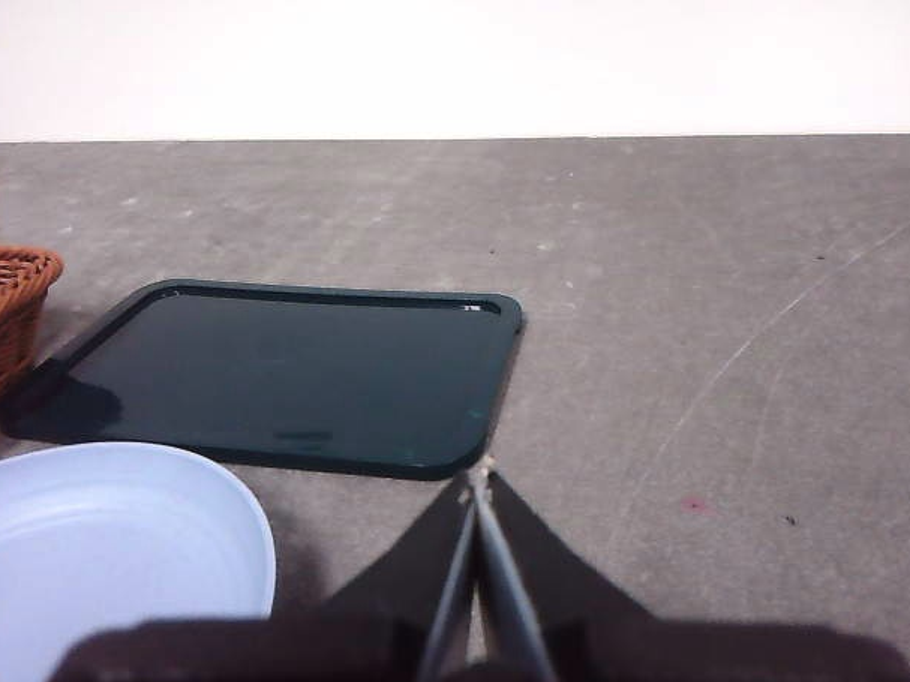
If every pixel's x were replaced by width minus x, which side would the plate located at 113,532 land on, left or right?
right
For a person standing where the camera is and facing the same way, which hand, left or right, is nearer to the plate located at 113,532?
left
